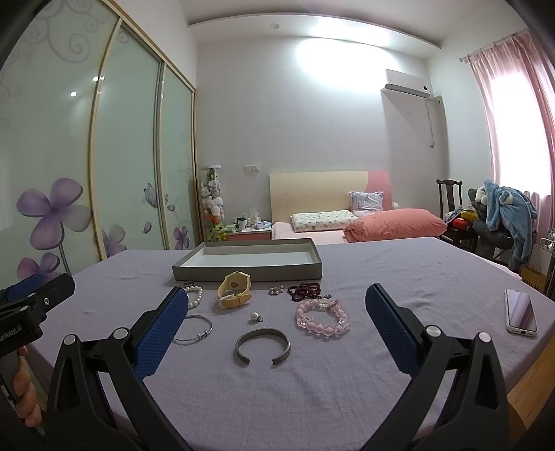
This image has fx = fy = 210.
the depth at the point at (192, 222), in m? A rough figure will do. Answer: approx. 2.3 metres
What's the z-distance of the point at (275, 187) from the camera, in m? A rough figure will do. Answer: approx. 2.4 metres
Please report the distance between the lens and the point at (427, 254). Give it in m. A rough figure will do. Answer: approx. 0.5 metres
